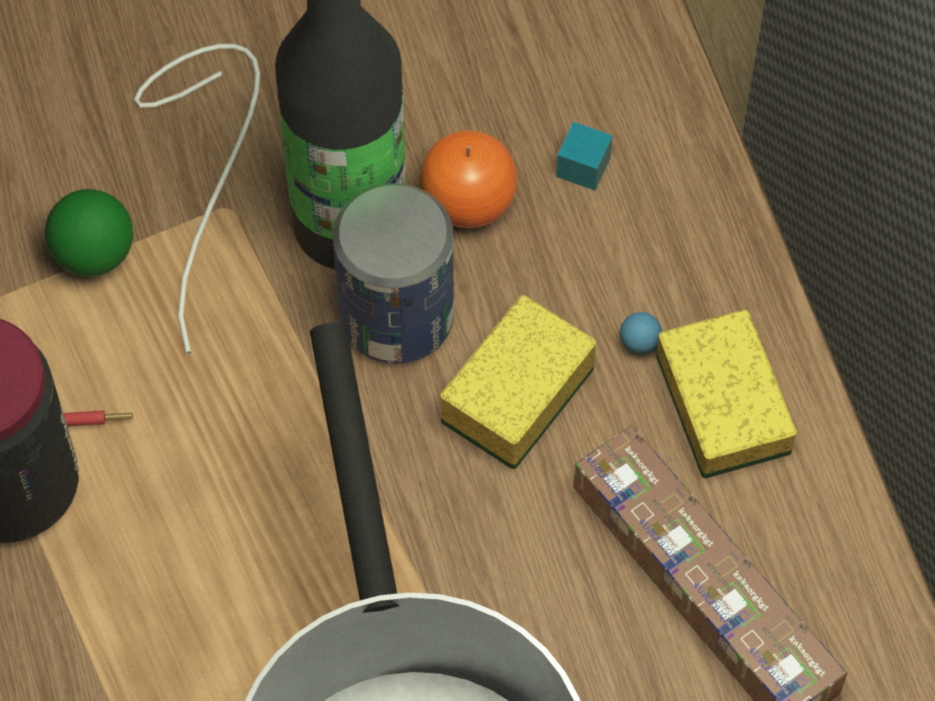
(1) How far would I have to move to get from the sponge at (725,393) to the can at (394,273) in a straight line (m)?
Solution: About 0.22 m
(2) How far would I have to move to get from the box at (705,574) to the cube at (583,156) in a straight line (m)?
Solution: About 0.31 m
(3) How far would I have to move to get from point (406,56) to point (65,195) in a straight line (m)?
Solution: About 0.25 m
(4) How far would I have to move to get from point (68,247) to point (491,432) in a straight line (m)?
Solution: About 0.30 m
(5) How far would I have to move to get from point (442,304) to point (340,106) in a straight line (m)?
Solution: About 0.16 m
